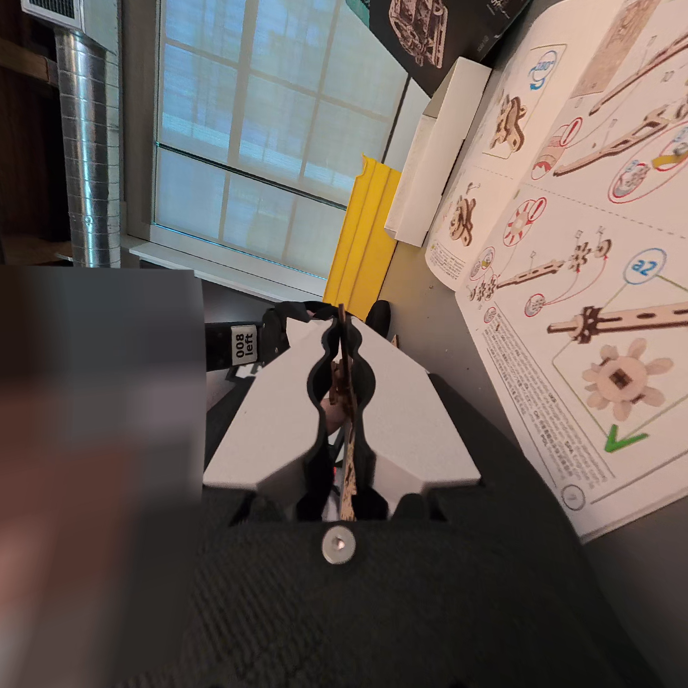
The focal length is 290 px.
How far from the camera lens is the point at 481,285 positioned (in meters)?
0.165

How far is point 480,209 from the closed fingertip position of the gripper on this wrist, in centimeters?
11.5

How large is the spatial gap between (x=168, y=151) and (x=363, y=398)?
11.633 feet

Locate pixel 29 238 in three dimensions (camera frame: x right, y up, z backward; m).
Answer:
(-2.609, 0.877, -2.392)

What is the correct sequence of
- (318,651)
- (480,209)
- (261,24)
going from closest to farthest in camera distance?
1. (318,651)
2. (480,209)
3. (261,24)

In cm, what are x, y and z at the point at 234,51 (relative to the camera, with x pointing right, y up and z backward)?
(-89.9, 240.9, -237.9)

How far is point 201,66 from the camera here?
2.427 metres

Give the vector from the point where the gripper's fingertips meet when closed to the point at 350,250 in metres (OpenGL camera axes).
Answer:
(0.014, 0.157, -0.372)

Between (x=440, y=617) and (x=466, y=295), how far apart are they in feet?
0.542

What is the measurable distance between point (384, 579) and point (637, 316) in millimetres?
91

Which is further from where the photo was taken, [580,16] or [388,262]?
[388,262]

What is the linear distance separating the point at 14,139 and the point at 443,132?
3.370 metres

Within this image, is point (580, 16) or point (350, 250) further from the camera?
point (350, 250)

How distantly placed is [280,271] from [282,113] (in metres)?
1.357

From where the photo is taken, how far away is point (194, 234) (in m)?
2.979

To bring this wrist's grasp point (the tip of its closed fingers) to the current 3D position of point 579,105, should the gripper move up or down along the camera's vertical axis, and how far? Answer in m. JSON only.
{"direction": "up", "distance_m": 0.090}

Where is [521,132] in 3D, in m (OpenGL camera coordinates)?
(0.096, 0.114, -0.155)

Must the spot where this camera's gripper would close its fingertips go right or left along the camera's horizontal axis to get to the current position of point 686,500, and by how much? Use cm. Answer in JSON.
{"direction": "right", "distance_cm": 7.1}

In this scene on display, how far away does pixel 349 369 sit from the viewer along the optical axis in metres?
0.142

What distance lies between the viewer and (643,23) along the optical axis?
0.341ft

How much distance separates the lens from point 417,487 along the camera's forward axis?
6.4cm

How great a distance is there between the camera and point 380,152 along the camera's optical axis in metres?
2.603

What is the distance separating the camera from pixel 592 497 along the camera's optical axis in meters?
0.075

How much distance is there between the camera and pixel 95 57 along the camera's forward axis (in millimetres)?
1824

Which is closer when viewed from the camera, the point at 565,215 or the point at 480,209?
the point at 565,215

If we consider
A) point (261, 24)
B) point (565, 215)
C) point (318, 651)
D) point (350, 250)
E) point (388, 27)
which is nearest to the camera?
point (318, 651)

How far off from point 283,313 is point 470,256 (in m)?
0.160
